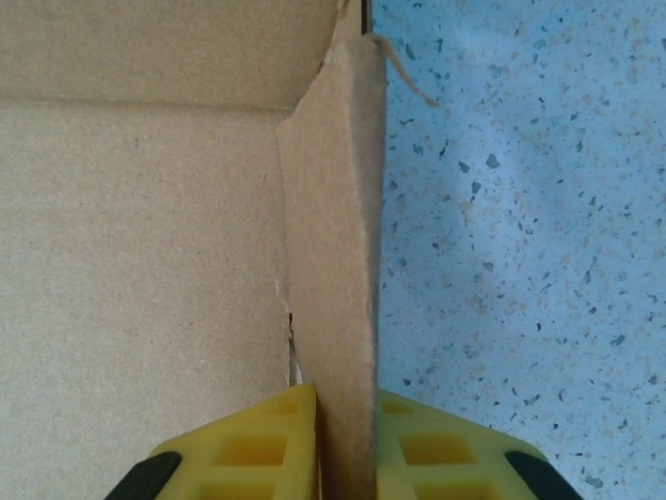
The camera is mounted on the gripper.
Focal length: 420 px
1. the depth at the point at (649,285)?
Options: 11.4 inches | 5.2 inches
5.2 inches
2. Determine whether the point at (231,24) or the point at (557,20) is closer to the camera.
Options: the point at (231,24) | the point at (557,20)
the point at (231,24)
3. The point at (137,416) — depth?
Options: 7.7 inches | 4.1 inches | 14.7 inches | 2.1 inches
4.1 inches
